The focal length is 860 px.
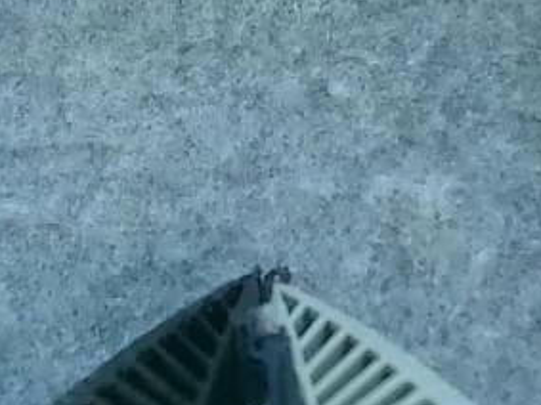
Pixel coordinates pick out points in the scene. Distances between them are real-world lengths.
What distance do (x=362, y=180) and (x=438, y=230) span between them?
0.015 m

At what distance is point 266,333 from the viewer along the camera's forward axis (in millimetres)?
121

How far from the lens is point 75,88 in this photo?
16.3 cm

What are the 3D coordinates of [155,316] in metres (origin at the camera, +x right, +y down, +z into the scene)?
(-0.020, 0.019, 0.148)

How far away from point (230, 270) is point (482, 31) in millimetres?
60

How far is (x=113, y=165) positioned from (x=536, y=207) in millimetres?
74

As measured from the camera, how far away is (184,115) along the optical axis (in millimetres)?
156

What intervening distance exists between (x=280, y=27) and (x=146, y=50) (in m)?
0.026

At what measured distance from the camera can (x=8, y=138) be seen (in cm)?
16.4

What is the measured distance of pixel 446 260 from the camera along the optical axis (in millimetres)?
139

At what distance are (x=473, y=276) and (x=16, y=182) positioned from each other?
84 millimetres

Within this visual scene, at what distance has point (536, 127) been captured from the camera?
0.461 ft

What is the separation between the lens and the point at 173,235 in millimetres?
151

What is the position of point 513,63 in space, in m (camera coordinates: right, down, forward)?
(0.041, -0.023, 0.144)

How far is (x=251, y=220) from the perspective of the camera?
149mm

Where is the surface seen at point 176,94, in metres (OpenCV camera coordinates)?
(-0.017, -0.020, 0.158)

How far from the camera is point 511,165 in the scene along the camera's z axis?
0.460 ft

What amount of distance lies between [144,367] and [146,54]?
0.235 feet
